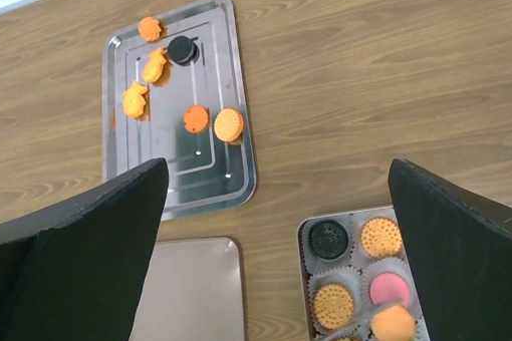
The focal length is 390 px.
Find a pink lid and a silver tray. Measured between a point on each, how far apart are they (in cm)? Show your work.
Pink lid: at (388, 288), depth ~ 45.2 cm
Silver tray: at (214, 178), depth ~ 57.6 cm
Offset across the image ~ 24.6 cm
Depth offset = 57.6 - 45.2 = 12.4 cm
Straight-line distance = sqrt(offset across the image**2 + depth offset**2) = sqrt(24.6**2 + 12.4**2) = 27.5 cm
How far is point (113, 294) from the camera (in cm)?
10.2
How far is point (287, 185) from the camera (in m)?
0.54
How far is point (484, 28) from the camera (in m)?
0.51
